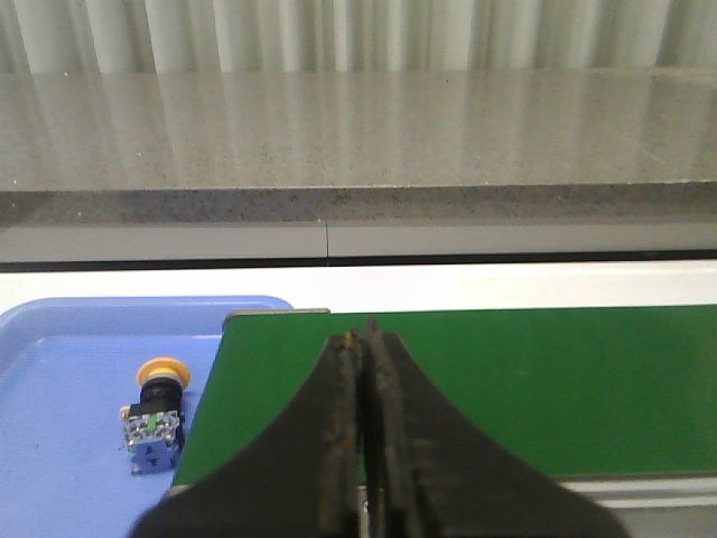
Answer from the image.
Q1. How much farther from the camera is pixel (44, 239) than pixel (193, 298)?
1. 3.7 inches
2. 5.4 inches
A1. 1.

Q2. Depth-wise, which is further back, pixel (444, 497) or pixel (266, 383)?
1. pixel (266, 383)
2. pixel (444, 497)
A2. 1.

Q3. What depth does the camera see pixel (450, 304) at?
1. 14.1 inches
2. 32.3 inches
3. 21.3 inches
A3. 3.

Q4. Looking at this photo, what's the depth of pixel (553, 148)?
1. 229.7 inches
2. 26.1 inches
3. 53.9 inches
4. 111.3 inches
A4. 2.

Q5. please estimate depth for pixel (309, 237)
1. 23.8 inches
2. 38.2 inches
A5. 1.

